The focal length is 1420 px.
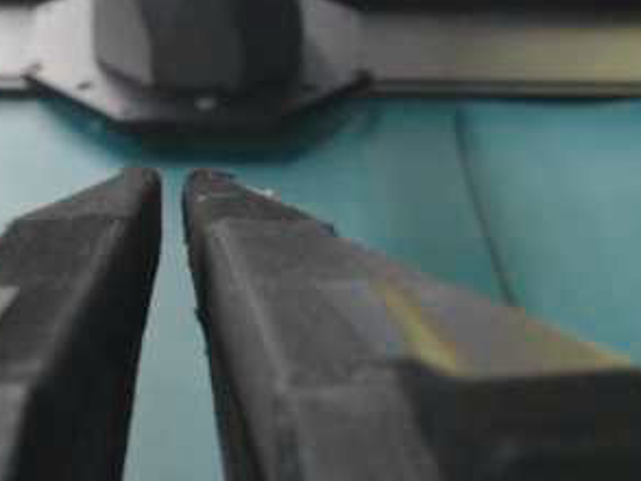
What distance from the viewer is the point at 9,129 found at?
0.719m

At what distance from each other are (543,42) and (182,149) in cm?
24.0

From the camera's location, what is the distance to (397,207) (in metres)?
0.661

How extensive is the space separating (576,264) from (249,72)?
18.8 centimetres

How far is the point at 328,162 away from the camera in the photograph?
69.1 cm

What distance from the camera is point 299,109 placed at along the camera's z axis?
0.707 metres

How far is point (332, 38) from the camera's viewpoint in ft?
2.539

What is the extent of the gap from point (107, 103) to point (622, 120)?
0.265 meters

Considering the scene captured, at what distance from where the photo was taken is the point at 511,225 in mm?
654

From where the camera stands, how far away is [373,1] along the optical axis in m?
0.848

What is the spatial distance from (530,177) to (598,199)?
34 mm

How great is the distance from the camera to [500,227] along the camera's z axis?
0.652 metres

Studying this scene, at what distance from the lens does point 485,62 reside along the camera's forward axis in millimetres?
792

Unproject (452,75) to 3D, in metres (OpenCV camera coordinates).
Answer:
(0.071, -0.090, 0.772)

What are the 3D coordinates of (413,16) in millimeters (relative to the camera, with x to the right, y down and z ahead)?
(55, -133, 838)

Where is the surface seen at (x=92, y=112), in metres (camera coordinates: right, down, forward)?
(-0.115, -0.065, 0.708)
